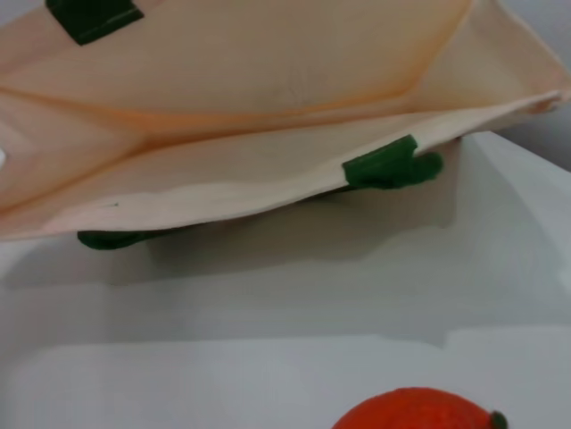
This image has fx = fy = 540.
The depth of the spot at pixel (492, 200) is 31.9 centimetres.
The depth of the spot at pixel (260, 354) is 25.5 centimetres.
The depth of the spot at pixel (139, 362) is 26.2 centimetres.
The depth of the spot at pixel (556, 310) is 25.1 centimetres.
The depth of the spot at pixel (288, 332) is 26.3 centimetres.
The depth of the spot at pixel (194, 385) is 24.7 centimetres.
